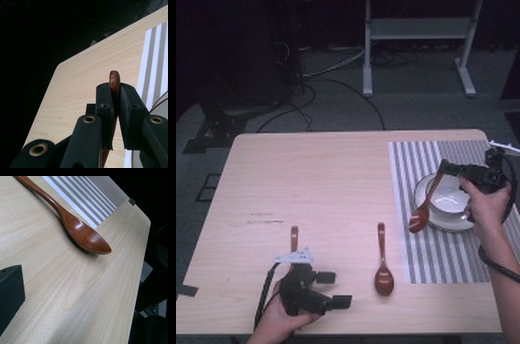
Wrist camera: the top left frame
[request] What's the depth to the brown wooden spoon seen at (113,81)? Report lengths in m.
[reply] about 0.101 m
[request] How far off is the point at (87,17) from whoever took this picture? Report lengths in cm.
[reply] about 139.2 cm
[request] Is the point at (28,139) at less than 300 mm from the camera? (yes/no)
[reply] no
